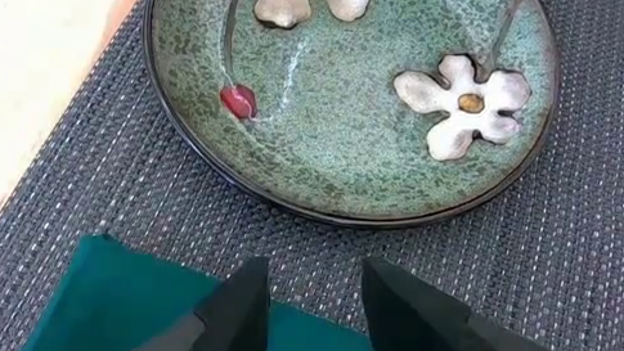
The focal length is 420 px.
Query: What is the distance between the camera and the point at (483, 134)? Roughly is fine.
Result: 0.22 metres
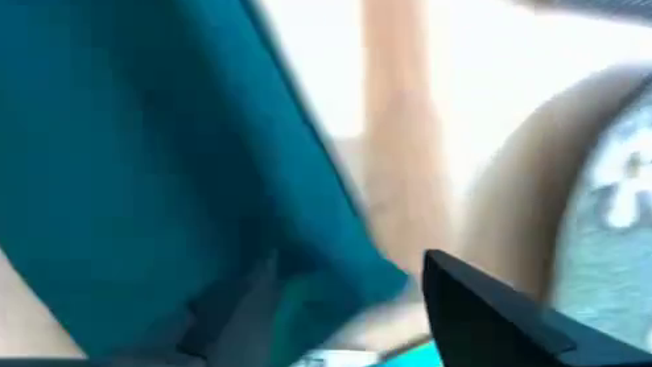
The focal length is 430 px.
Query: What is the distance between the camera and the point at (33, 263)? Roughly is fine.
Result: 0.14 metres
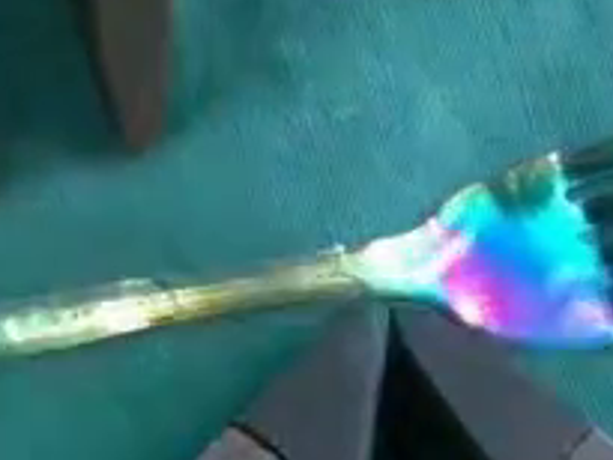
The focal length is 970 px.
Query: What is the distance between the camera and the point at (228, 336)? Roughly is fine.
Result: 0.12 metres
